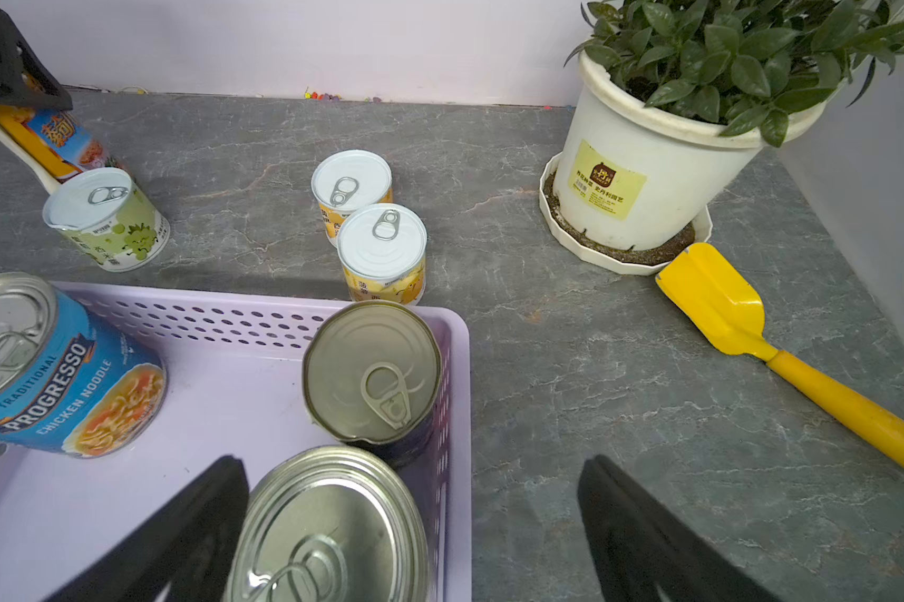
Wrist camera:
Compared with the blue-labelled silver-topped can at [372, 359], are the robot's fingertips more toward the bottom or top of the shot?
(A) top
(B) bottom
B

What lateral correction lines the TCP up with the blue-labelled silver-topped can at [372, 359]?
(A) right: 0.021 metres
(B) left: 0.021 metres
B

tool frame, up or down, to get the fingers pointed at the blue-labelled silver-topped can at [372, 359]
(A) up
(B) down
B

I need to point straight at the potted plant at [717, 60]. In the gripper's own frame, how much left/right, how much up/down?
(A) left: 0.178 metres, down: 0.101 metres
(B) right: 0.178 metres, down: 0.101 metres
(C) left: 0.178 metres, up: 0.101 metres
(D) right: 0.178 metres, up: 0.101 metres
D

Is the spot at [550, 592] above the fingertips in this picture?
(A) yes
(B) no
B

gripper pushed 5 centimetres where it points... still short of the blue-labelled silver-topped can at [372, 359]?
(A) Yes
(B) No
A

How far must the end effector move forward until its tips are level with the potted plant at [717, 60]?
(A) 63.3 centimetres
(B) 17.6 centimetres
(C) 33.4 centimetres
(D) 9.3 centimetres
B

